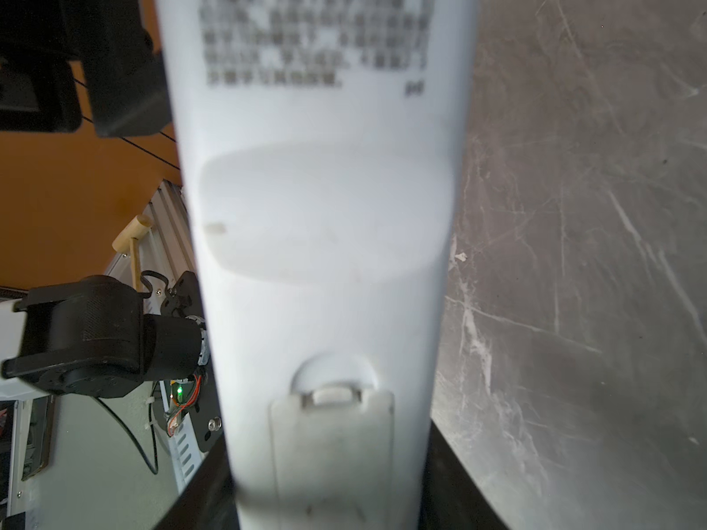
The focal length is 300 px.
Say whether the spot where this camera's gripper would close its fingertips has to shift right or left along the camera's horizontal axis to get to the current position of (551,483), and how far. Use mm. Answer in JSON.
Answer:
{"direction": "right", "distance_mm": 114}

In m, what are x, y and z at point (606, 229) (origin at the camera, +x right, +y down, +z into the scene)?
(0.151, -0.020, 0.185)

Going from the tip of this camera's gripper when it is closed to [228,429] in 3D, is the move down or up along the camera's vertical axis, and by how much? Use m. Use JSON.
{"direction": "up", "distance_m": 0.017}

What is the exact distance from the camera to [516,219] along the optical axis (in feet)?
0.691

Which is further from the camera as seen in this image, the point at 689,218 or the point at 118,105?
the point at 689,218

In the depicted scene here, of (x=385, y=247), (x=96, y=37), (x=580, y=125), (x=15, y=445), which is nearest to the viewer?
(x=385, y=247)

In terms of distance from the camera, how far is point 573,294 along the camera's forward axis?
185 mm

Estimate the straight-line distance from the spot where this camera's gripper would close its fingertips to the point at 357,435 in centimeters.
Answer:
4.0

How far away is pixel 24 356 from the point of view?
0.652ft

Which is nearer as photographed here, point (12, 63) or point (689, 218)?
point (12, 63)

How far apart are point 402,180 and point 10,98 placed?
110 millimetres

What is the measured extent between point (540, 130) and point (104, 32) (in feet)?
0.810

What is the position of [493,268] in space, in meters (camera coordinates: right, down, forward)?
(0.096, 0.002, 0.211)

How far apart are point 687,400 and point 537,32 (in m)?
0.245

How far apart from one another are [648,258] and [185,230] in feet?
1.603

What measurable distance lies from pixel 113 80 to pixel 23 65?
0.095 feet

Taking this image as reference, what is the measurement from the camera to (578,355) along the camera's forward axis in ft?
0.585

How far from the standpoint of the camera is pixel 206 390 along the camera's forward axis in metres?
0.308

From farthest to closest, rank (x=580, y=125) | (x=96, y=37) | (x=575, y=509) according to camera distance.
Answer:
(x=580, y=125) > (x=575, y=509) > (x=96, y=37)

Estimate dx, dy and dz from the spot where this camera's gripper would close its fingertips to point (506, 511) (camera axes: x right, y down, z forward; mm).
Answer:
(93, 83, 82)

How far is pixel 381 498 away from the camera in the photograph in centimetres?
6.1

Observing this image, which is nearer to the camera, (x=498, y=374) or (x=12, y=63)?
(x=12, y=63)

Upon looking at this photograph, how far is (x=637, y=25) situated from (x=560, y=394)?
0.229 metres

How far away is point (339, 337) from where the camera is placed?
5.3 cm

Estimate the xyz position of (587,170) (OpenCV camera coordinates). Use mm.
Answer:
(149, -57, 197)

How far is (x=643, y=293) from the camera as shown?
17.1 cm

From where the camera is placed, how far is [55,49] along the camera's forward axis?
0.256 feet
